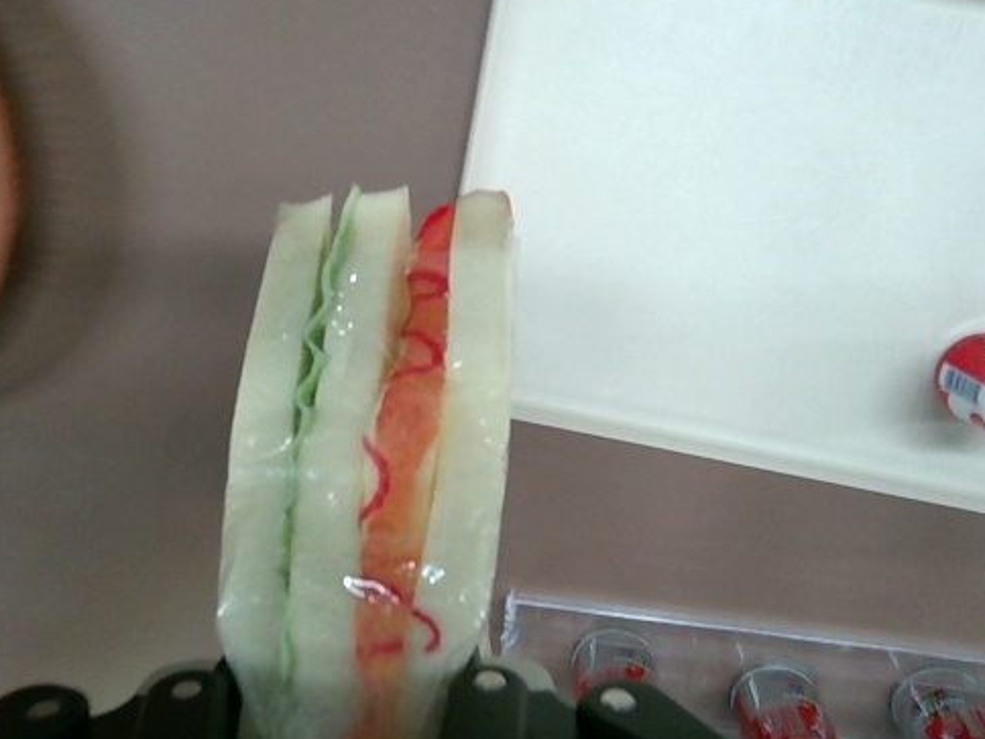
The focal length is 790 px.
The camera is 43.8 cm above the table.
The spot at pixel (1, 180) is 5.5 cm above the table.
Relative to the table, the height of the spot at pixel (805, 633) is 0.0 cm.
